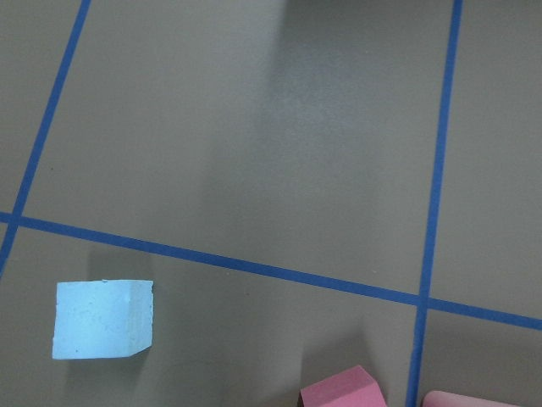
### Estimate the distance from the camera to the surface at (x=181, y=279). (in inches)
14.6in

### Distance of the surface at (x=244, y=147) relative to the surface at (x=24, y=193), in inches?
8.7in

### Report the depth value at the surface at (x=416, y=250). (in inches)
14.9in

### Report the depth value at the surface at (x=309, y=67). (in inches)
16.1in

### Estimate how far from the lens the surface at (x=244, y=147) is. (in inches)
15.5in

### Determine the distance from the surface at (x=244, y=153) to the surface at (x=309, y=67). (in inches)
4.5in

